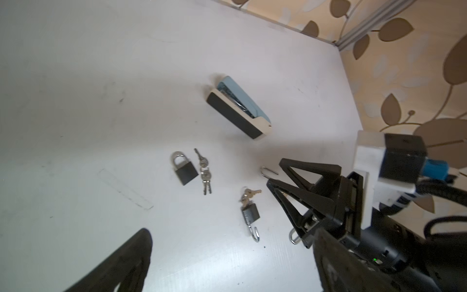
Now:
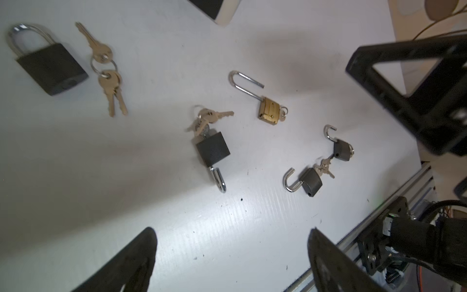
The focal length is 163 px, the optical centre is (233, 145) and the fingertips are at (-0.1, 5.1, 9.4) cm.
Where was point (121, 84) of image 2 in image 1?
[211, 177]
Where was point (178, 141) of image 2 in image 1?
[233, 208]
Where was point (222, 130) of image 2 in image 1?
[256, 202]
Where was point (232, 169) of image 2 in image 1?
[260, 227]
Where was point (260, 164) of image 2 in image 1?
[276, 223]
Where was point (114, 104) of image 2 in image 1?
[206, 188]
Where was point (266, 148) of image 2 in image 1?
[280, 213]
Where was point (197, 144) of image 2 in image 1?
[243, 210]
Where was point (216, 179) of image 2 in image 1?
[252, 232]
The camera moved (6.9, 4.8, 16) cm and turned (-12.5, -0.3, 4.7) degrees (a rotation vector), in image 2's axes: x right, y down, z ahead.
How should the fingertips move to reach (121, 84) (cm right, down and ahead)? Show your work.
In image 1: (211, 177)
Lens distortion: small
With the camera's turn undone = (211, 177) rotated by (12.5, 0.3, -4.7) degrees = (213, 143)
Shift in x = 213 - 121 = 92 px
Pixels from centre = 213 - 233 = -20 px
Depth = (focal length · move right - pixels from centre · move ahead) / shift = (163 · 6.9 - (-20) · 16) / 92 = (1124.7 - (-320)) / 92 = 1444.7 / 92 = 15.7 cm
Right of the camera ≈ -10.8 cm
Down from the camera ≈ -5.6 cm
Offset = (right, down, depth) - fingertips = (-10.8, -5.6, 15.7) - (-0.1, 5.1, 9.4) = (-10.7, -10.7, 6.3) cm
Between the fingers? no
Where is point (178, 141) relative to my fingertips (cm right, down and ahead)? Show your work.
In image 1: (233, 208)
Lens distortion: small
With the camera's turn undone = (233, 208) rotated by (12.5, 0.3, -4.7) degrees = (237, 170)
Shift in x = 237 - 178 = 59 px
Pixels from centre = 237 - 233 = 4 px
Depth = (focal length · move right - pixels from centre · move ahead) / shift = (163 · 6.9 - 4 · 16) / 59 = (1124.7 - 64) / 59 = 1060.7 / 59 = 18.0 cm
Right of the camera = (x - centre x) · depth / focal length = (178 - 233) · 18.0 / 163 = -6.1 cm
Down from the camera = (y - centre y) · depth / focal length = (141 - 145) · 18.0 / 163 = -0.4 cm
Offset = (right, down, depth) - fingertips = (-6.1, -0.4, 18.0) - (-0.1, 5.1, 9.4) = (-6.0, -5.5, 8.6) cm
Between the fingers? no
